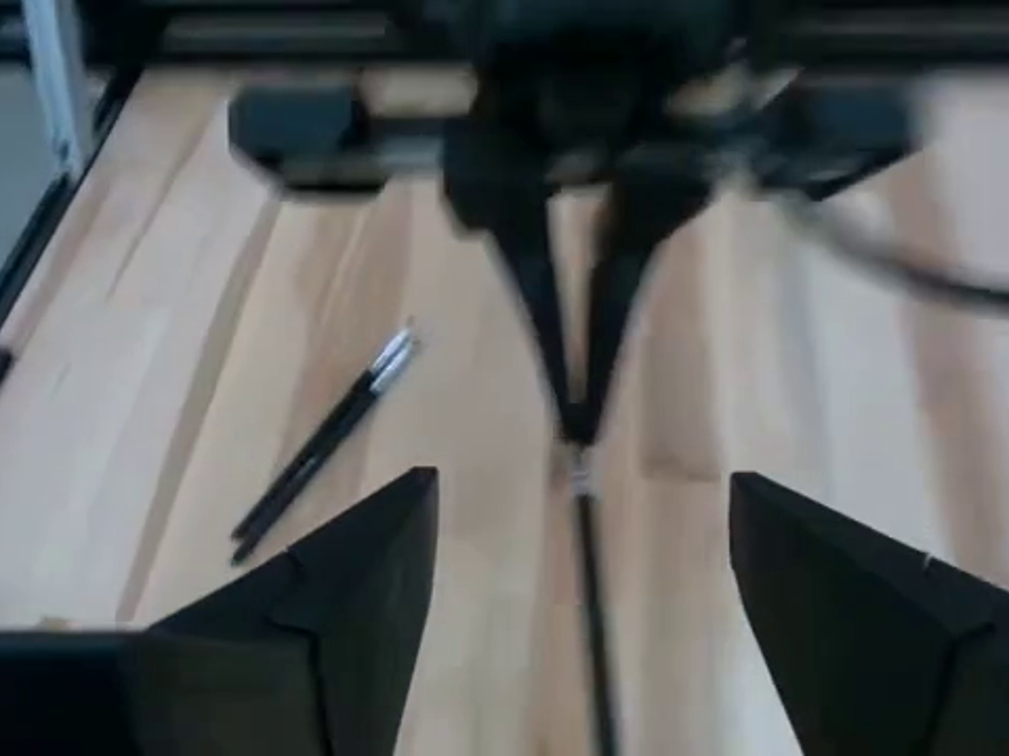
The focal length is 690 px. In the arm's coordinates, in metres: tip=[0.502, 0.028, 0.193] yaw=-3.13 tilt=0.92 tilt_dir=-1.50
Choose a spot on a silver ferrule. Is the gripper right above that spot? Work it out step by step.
Silver ferrule: pixel (396, 366)
Going straight down, the gripper lands at: (577, 682)
Error right in the image ≈ -0.088 m
Error up in the image ≈ 0.151 m
Image right, in the arm's axes = (cos(yaw), sin(yaw)) = (cos(-3.13), sin(-3.13)) = (-1.000, -0.012)
Image up, in the arm's axes = (-sin(yaw), cos(yaw)) = (0.012, -1.000)
Move = error right × image right + error up × image up = -0.088 × (-1.000, -0.012) + 0.151 × (0.012, -1.000) = (0.090, -0.150) m
Goal = tip + move = (0.502, 0.028) + (0.090, -0.150) = (0.592, -0.122) m
Distance to move = √(0.090² + (-0.150)²) = 0.175 m
Lined up (within 0.02 m)? 0.175 ≥ 0.02, so no
